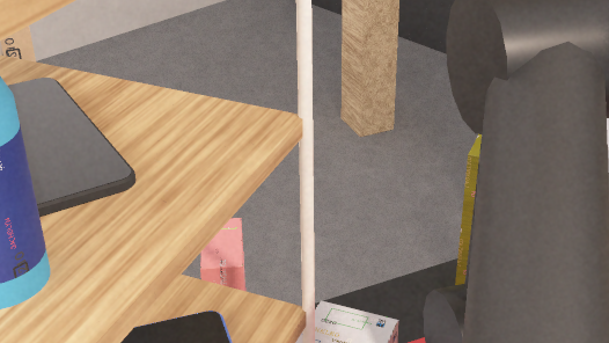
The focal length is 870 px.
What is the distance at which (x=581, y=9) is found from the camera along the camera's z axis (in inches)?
22.48

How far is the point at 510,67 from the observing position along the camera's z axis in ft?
1.824

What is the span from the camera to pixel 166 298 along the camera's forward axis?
27.29 inches

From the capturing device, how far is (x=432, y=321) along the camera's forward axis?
77.7cm

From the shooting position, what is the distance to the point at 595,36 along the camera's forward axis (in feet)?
1.863

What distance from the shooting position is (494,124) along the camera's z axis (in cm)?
54.1

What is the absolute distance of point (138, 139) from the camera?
1.851 ft

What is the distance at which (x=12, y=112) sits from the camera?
395 mm

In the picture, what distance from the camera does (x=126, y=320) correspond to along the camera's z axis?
426mm
